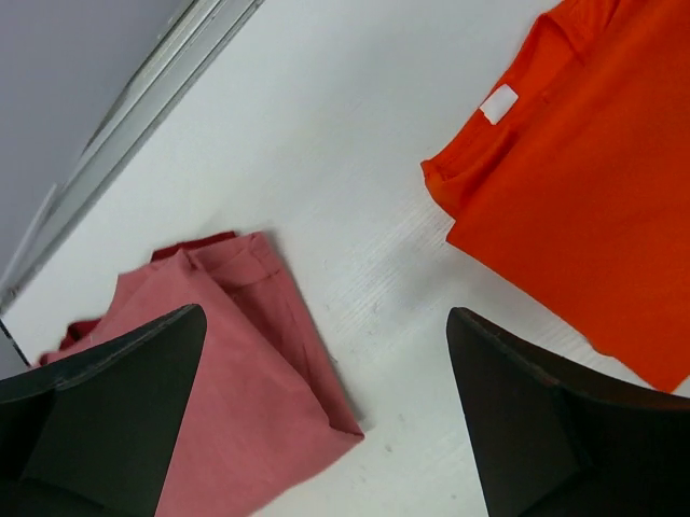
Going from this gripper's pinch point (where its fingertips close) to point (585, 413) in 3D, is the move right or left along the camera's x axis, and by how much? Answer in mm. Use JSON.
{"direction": "right", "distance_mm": 44}

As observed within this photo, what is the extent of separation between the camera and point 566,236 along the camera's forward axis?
10.90 inches

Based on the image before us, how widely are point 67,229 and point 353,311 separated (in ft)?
1.056

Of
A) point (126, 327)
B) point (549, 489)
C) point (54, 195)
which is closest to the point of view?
point (549, 489)

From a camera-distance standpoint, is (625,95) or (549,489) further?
(625,95)

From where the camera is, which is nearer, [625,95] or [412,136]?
[625,95]

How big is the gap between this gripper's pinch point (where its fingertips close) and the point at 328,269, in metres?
0.215

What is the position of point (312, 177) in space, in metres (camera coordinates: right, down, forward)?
(-0.024, -0.076, 0.363)

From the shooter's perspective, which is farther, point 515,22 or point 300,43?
point 300,43

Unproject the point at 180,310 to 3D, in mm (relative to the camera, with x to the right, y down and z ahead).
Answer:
(-51, 15, 134)

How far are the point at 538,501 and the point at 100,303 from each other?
458 millimetres

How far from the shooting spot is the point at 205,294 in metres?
0.330

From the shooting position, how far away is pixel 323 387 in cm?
35.0

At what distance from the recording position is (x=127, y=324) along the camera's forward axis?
35.7 cm

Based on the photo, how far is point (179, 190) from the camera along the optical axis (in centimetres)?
40.2

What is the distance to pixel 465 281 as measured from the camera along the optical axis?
33.1 centimetres

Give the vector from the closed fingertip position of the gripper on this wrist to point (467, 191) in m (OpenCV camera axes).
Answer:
(0.096, -0.070, 0.150)

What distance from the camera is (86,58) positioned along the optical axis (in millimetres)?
351

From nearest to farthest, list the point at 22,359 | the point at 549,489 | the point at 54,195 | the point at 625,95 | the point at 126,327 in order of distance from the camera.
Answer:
the point at 549,489 < the point at 625,95 < the point at 126,327 < the point at 54,195 < the point at 22,359

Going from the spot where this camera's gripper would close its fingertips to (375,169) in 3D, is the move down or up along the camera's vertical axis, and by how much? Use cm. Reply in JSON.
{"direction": "up", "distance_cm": 9.5}

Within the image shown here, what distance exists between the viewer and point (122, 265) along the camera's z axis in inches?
16.80

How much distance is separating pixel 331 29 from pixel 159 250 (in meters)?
0.257

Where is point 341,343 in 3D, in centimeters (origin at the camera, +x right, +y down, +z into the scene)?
(0.1, 6.7, 36.4)

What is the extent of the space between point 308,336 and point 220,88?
0.238 meters

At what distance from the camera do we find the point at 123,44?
0.363m

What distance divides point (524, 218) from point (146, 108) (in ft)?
1.158

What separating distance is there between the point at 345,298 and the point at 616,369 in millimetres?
210
